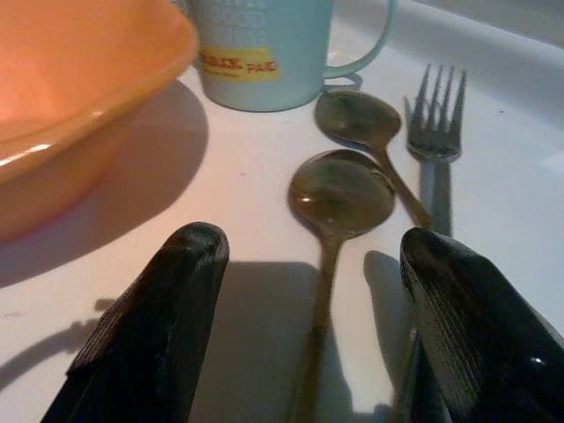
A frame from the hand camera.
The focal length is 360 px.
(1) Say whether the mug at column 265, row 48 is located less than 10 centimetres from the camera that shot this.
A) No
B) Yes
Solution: A)
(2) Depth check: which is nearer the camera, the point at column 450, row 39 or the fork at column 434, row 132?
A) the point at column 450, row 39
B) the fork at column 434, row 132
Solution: B)
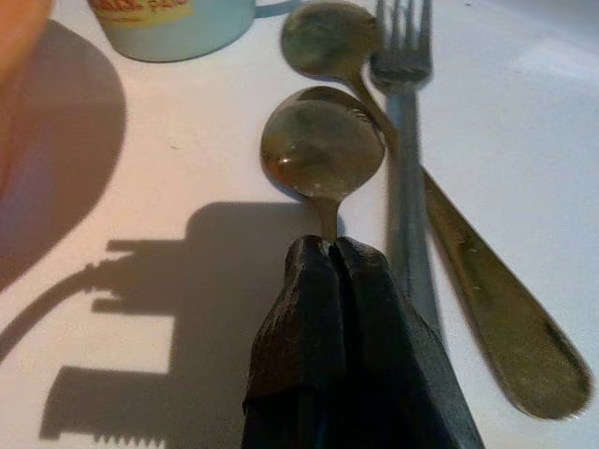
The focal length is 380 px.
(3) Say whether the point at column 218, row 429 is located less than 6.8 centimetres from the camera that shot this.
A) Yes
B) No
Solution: B)
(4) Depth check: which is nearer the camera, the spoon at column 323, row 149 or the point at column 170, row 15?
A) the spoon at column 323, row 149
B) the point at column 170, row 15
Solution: A)
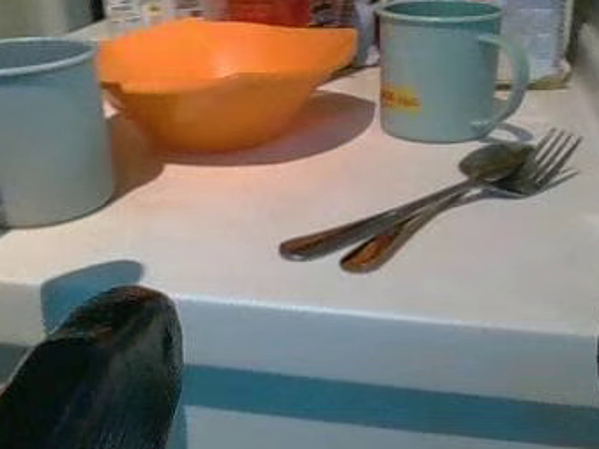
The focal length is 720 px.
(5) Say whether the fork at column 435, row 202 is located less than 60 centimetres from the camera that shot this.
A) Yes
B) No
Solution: A)
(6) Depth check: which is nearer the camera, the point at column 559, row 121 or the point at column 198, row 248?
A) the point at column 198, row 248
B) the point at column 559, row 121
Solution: A)
